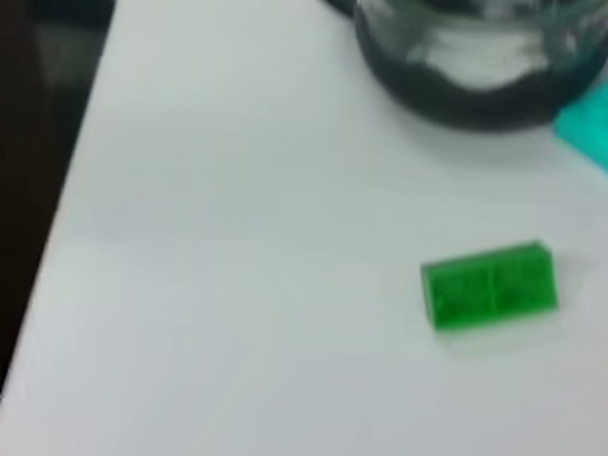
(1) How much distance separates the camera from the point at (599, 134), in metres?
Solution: 0.335 metres
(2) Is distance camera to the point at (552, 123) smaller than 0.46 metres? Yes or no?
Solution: yes
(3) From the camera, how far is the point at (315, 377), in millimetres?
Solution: 300 millimetres
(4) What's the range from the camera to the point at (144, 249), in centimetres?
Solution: 32.9 centimetres
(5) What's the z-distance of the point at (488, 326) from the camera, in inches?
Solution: 12.1 inches
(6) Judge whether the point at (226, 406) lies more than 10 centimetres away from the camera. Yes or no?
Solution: yes
